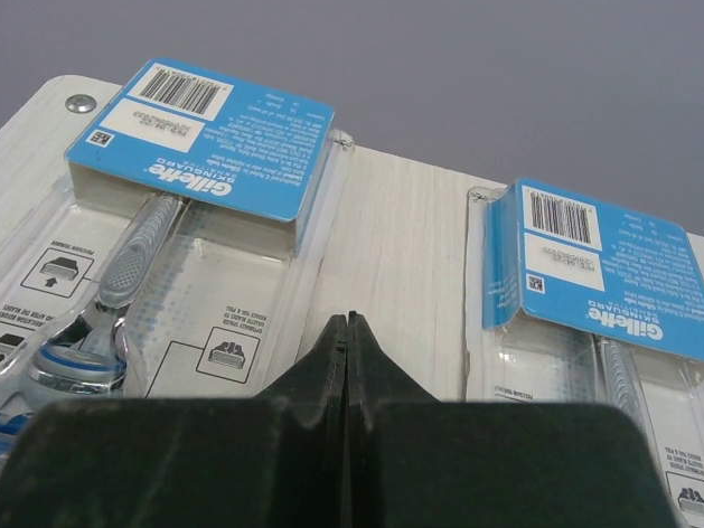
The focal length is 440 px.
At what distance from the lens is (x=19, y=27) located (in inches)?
12.62

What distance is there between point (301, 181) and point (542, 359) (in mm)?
111

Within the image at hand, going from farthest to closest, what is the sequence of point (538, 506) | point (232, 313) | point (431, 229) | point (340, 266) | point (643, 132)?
point (643, 132) → point (431, 229) → point (340, 266) → point (232, 313) → point (538, 506)

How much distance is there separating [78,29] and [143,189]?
24.2cm

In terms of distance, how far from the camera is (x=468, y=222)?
197 mm

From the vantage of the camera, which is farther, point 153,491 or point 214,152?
point 214,152

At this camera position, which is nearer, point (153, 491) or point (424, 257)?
point (153, 491)

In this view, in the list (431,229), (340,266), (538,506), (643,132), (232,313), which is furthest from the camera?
(643,132)

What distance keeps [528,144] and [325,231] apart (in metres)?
0.193

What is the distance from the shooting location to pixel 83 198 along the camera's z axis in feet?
0.522

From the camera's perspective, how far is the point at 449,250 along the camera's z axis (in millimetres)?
186

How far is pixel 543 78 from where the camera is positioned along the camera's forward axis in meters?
0.265

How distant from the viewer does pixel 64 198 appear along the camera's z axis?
6.29 inches

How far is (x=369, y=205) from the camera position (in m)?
0.191

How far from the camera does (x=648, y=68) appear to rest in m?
0.247

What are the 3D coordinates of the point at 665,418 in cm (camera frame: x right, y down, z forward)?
(11.6, 5.7, 16.0)

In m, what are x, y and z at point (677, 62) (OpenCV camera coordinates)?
(0.180, -0.112, 0.242)

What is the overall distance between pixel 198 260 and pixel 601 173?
278mm

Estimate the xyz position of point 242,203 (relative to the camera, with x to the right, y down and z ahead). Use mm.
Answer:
(-37, -21, 149)

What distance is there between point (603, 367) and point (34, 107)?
24.4cm

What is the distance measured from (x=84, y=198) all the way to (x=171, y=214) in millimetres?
38

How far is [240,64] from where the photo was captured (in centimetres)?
30.5

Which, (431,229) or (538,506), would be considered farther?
(431,229)
